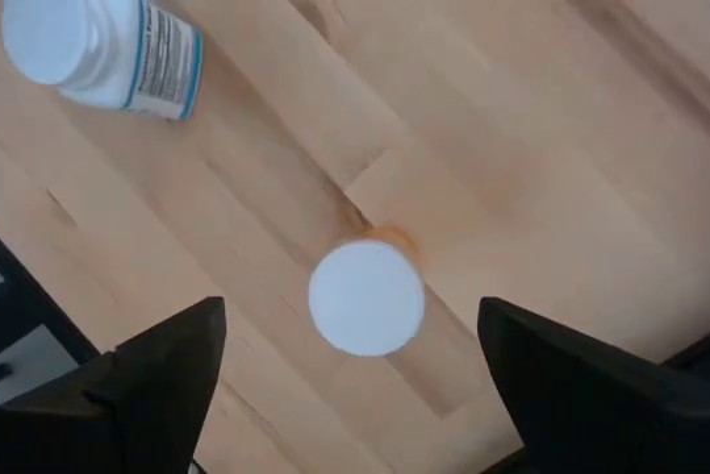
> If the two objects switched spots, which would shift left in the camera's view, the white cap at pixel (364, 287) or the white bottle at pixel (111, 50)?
the white cap
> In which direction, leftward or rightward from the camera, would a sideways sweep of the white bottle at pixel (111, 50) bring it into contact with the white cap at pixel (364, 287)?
rightward
